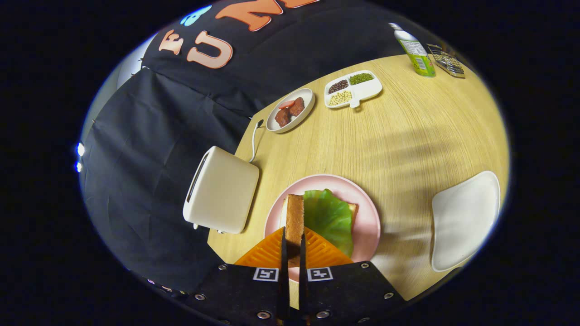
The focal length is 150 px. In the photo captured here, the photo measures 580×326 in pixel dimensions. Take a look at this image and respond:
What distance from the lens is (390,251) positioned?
131 mm

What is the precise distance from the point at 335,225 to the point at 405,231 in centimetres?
9.9

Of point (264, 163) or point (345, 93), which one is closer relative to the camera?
point (345, 93)

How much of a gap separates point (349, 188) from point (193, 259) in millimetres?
1144

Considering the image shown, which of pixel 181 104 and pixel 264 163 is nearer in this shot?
pixel 264 163

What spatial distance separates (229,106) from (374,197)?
110.1cm

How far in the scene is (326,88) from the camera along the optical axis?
1.234 ft

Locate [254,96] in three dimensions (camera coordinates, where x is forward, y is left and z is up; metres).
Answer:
(0.843, 0.261, 0.542)

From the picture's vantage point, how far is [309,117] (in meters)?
0.390

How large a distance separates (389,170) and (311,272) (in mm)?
192

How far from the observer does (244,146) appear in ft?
2.092

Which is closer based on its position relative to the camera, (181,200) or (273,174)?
(273,174)

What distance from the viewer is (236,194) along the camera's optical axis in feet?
1.118

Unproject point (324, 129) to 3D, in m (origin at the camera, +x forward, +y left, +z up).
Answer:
(0.330, -0.069, 0.106)

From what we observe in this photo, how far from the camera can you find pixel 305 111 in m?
0.373

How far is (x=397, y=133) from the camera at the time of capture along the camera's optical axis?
0.199 metres

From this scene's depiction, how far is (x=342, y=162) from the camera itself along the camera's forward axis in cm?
25.6

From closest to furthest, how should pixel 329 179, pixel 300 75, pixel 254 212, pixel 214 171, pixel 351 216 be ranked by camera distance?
pixel 351 216
pixel 329 179
pixel 214 171
pixel 254 212
pixel 300 75

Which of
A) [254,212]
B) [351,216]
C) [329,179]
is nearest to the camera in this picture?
[351,216]

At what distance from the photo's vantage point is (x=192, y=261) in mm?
648

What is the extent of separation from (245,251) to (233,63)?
0.944 m

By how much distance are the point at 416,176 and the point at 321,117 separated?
27.8 centimetres

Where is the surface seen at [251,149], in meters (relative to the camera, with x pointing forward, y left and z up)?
(0.560, 0.166, 0.086)
